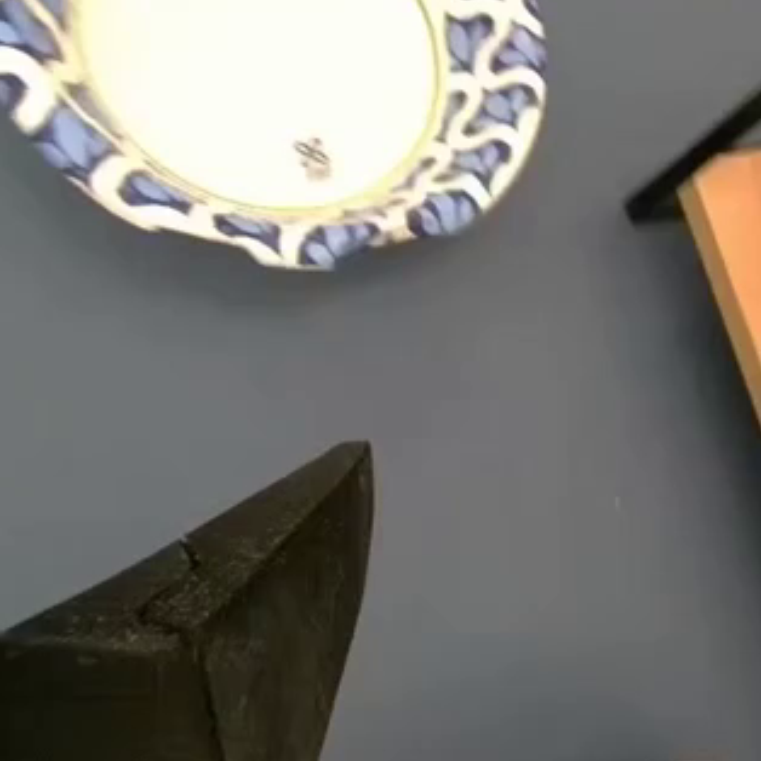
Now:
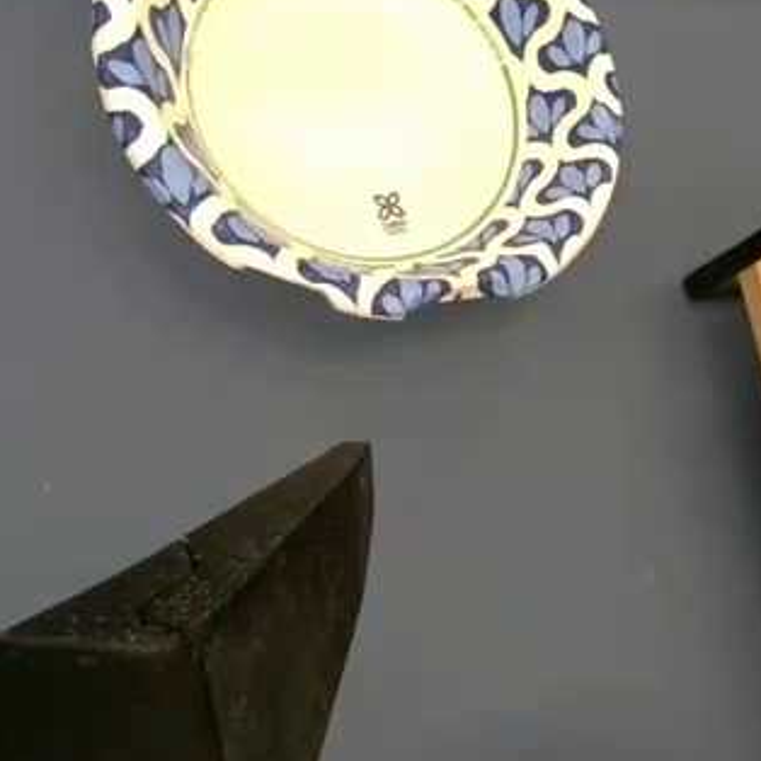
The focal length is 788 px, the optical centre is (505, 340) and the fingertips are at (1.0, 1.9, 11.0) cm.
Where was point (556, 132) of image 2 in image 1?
[477, 59]
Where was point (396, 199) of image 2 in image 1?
[318, 145]
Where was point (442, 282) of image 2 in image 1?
[369, 225]
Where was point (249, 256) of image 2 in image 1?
[160, 216]
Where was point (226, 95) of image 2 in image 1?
[121, 47]
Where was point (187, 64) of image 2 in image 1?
[74, 18]
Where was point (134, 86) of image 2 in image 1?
[12, 44]
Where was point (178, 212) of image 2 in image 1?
[77, 175]
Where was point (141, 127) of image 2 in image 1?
[26, 88]
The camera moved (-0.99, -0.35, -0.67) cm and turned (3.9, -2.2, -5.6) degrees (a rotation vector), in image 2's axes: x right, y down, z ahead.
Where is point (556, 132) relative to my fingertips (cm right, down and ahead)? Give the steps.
Match in image 1: (477, 59)
Lens distortion: small
With the camera's turn undone = (477, 59) rotated by (-3.9, 2.2, 5.6) degrees = (532, 118)
Shift in x = 532 − 556 = -24 px
Pixels from centre = 532 − 505 = 27 px
Depth = (focal length × move right − pixels from centre × move ahead) ÷ shift = (788 × (-0.99) − 27 × (-0.67)) ÷ (-24) = (-780.12 − (-18.09)) ÷ (-24) = -762.03 ÷ (-24) = 31.8 cm
Right of the camera = (x − centre x) × depth ÷ focal length = (556 − 505) × 31.8 ÷ 788 = 2.1 cm
Down from the camera = (y − centre y) × depth ÷ focal length = (132 − 340) × 31.8 ÷ 788 = -8.4 cm
From the fingertips = (right, down, depth) − fingertips = (2.1, -8.4, 31.8) − (1.0, 1.9, 11.0) = (1.1, -10.3, 20.8) cm
Would the fingertips close on that exact spot? no
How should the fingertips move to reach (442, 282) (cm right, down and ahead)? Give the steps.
Match in image 1: (369, 225)
Lens distortion: small
With the camera's turn undone = (369, 225) rotated by (-3.9, 2.2, 5.6) degrees = (410, 269)
Shift in x = 410 − 442 = -32 px
Pixels from centre = 410 − 505 = -95 px
Depth = (focal length × move right − pixels from centre × move ahead) ÷ shift = (788 × (-0.99) − (-95) × (-0.67)) ÷ (-32) = (-780.12 − 63.65) ÷ (-32) = -843.77 ÷ (-32) = 26.4 cm
Right of the camera = (x − centre x) × depth ÷ focal length = (442 − 505) × 26.4 ÷ 788 = -2.1 cm
Down from the camera = (y − centre y) × depth ÷ focal length = (282 − 340) × 26.4 ÷ 788 = -1.9 cm
From the fingertips = (right, down, depth) − fingertips = (-2.1, -1.9, 26.4) − (1.0, 1.9, 11.0) = (-3.1, -3.8, 15.4) cm
Would the fingertips close on that exact spot? no
